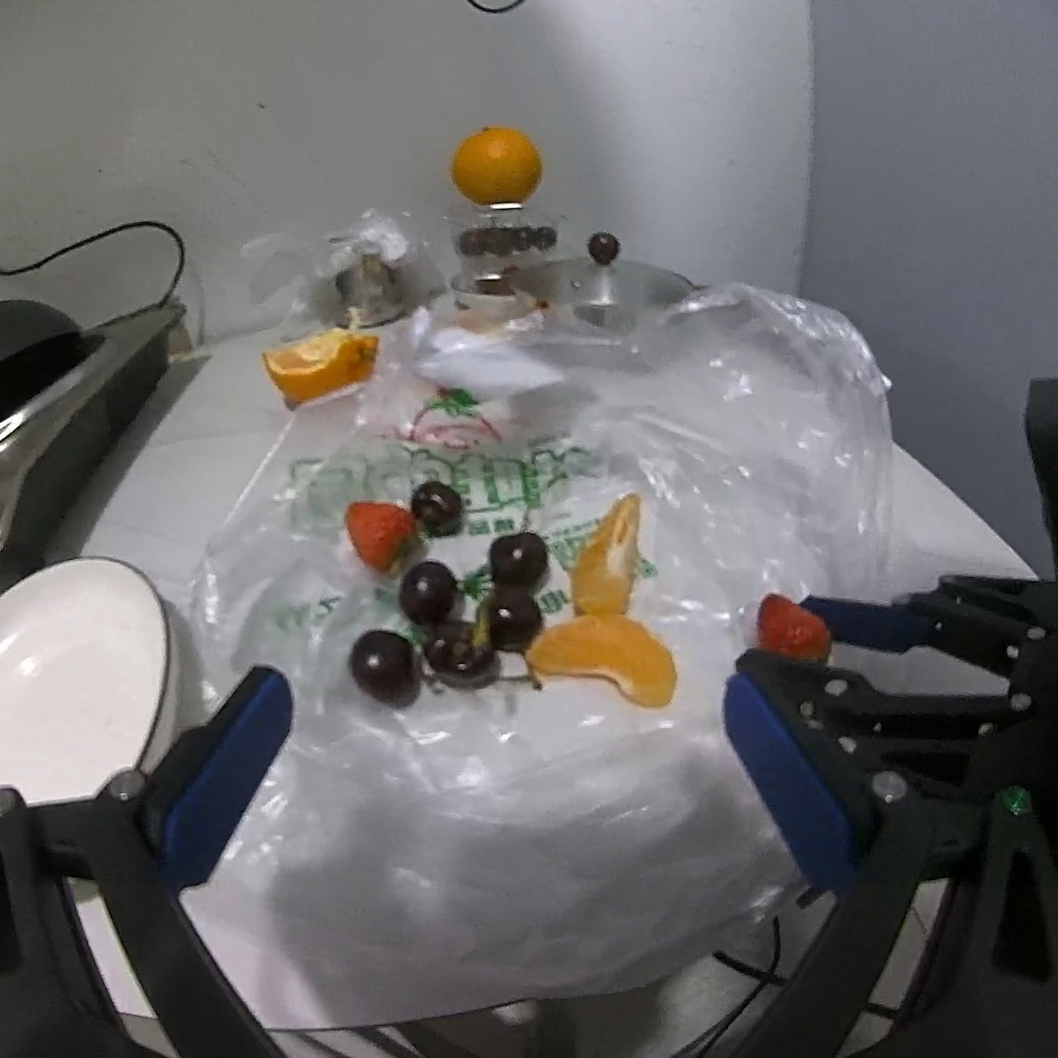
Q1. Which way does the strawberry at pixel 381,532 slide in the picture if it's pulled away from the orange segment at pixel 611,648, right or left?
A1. left

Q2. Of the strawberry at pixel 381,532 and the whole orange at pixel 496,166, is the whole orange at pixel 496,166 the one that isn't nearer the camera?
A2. yes

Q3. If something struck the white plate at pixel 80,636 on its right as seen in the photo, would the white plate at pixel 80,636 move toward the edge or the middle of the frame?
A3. the edge

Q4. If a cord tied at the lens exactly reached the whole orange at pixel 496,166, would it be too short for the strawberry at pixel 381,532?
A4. no

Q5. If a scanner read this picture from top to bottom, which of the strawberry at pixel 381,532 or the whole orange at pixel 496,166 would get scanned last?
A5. the strawberry

